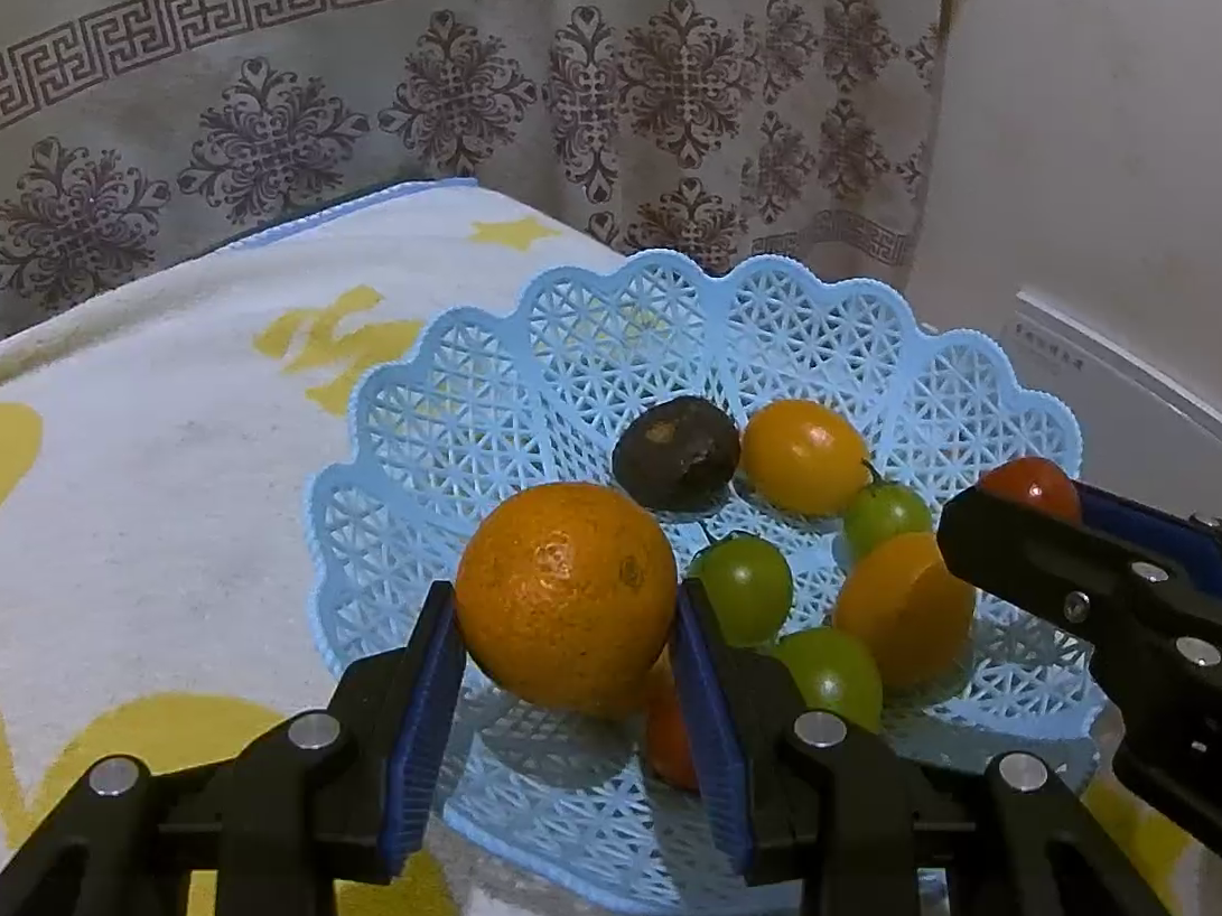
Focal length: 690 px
farther from viewpoint the orange at (570, 576) vs the light blue lattice basket at (495, 404) = the light blue lattice basket
width of the orange at (570, 576) in scene = 3.6 cm
the dark brown fruit at (675, 459) depth (from camera) = 21.3 cm
the fruit group at (800, 449) observed depth = 20.5 cm
